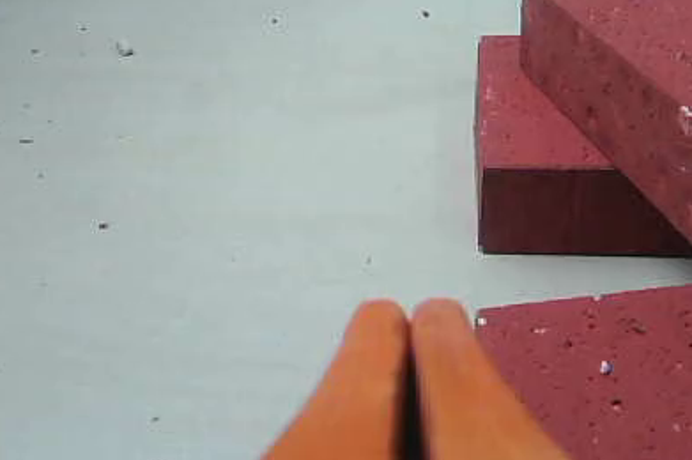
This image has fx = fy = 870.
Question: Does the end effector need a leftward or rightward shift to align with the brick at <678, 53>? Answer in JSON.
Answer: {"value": "right"}

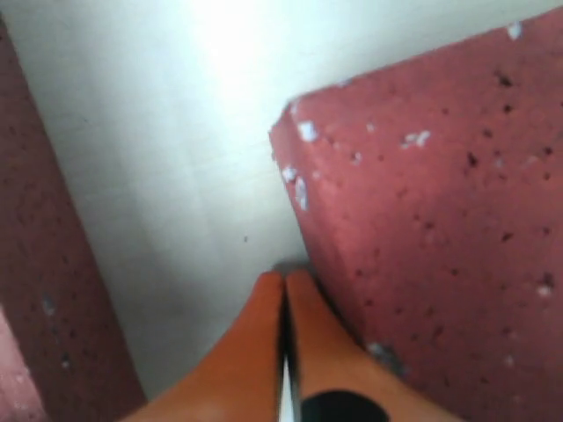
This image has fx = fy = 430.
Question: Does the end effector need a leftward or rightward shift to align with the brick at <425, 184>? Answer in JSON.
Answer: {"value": "right"}

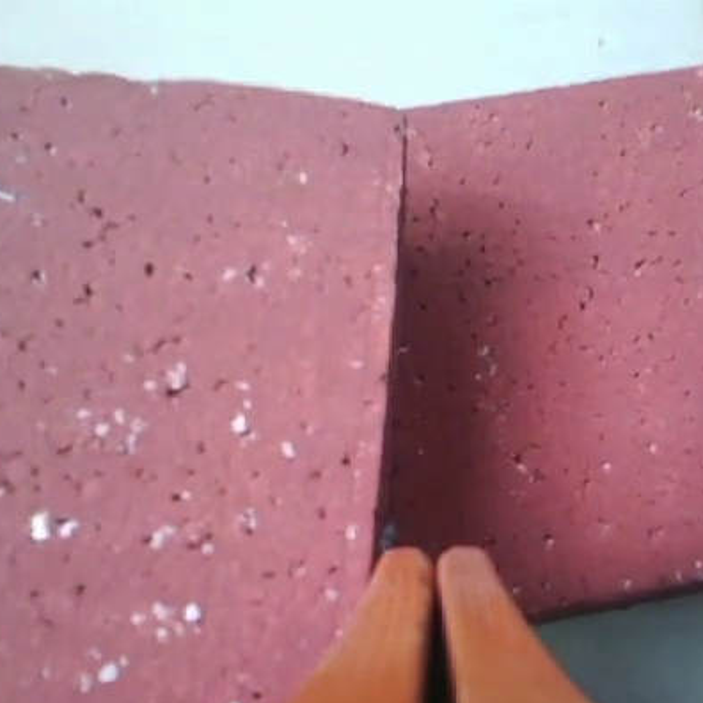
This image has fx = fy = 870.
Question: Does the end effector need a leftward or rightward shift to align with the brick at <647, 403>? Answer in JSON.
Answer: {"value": "right"}

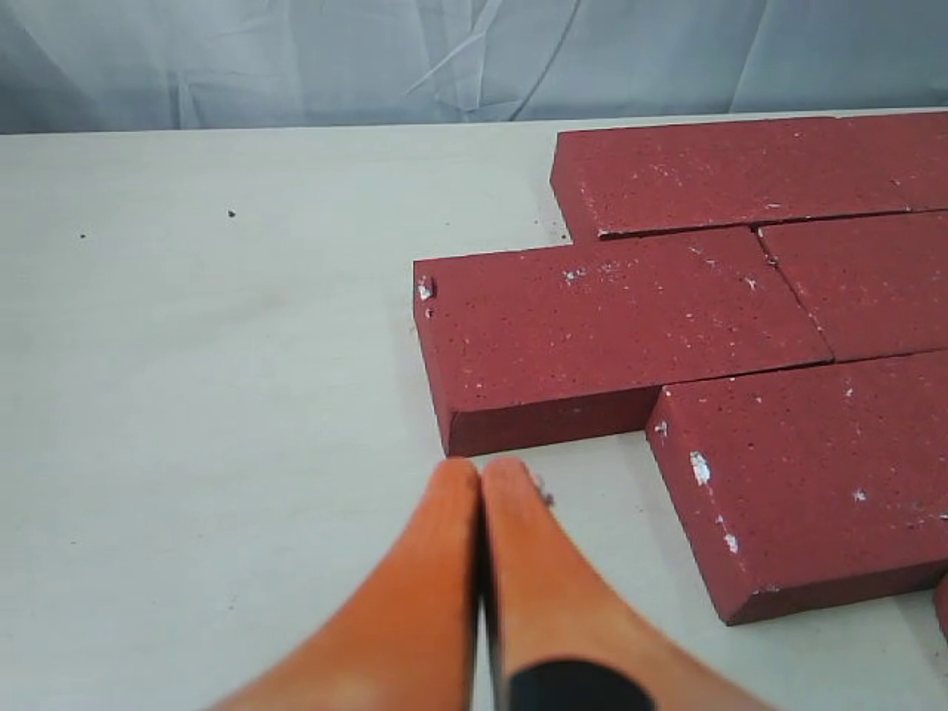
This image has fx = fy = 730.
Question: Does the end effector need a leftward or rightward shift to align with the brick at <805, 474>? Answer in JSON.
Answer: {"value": "right"}

